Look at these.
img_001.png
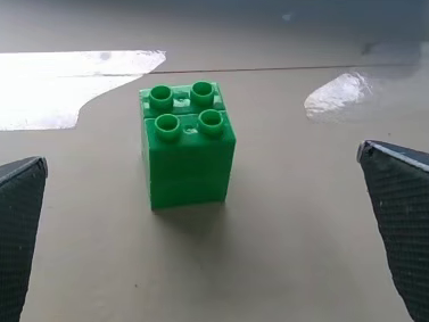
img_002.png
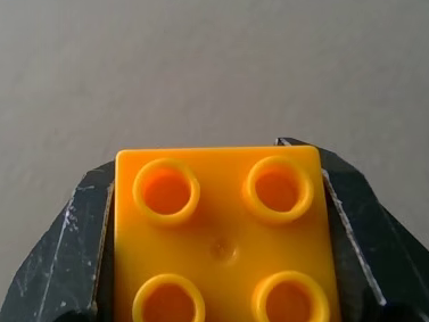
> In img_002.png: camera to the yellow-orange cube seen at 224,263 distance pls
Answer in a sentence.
The yellow-orange cube seen at 224,263 lies at roughly 0.069 m from the camera.
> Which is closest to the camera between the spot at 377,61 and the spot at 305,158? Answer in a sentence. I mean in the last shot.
Looking at the spot at 377,61 and the spot at 305,158, what sits nearer the lens is the spot at 305,158.
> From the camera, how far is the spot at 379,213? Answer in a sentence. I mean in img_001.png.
In camera coordinates, the spot at 379,213 has a depth of 0.100 m.
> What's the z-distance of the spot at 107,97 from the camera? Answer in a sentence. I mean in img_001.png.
The spot at 107,97 is at a depth of 0.217 m.
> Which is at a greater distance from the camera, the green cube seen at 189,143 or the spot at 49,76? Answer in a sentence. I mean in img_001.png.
Checking the green cube seen at 189,143 against the spot at 49,76, the farther from the camera turns out to be the spot at 49,76.
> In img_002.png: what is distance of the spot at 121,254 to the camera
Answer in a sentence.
The camera depth at the spot at 121,254 is 0.069 m.
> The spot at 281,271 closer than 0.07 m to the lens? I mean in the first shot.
nope
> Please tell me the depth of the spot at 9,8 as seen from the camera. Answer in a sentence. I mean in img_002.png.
Along the camera's viewing axis, the spot at 9,8 is 0.180 m out.
